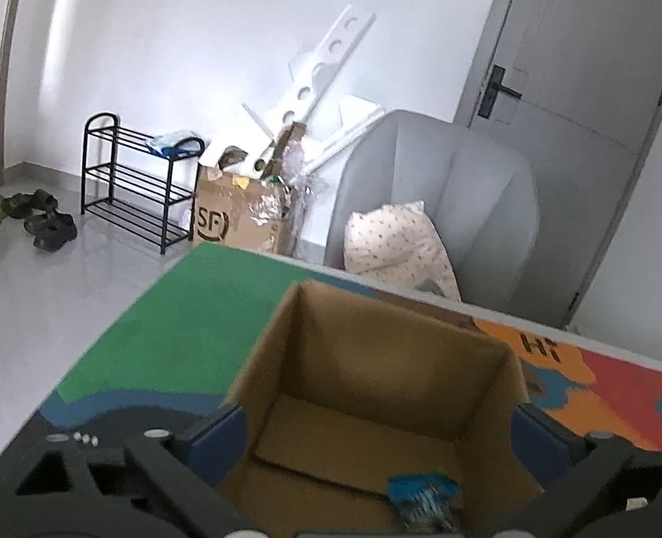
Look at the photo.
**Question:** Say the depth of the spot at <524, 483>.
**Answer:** 8.1 in.

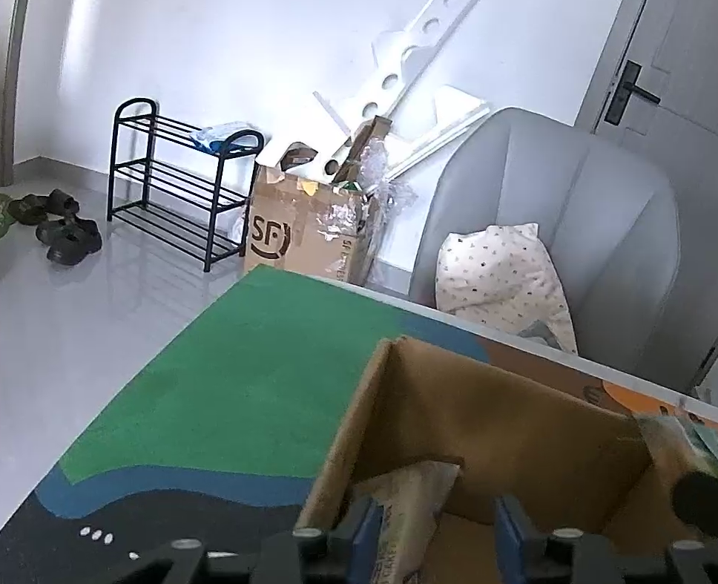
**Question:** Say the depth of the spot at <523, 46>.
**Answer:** 65.3 in.

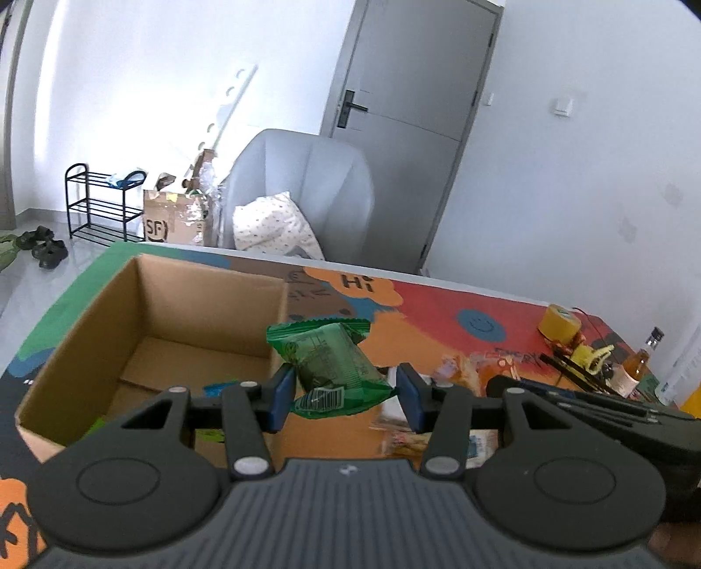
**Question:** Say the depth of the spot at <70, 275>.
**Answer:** 53.6 in.

